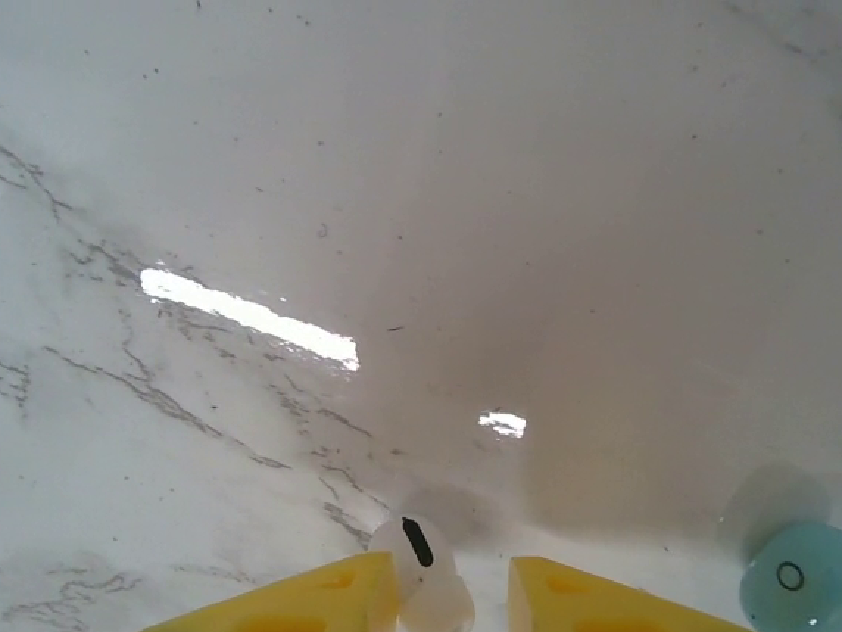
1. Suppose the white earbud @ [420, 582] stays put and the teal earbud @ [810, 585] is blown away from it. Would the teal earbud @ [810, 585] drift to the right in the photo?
Yes
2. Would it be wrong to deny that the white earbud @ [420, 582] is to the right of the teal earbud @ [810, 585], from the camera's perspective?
No
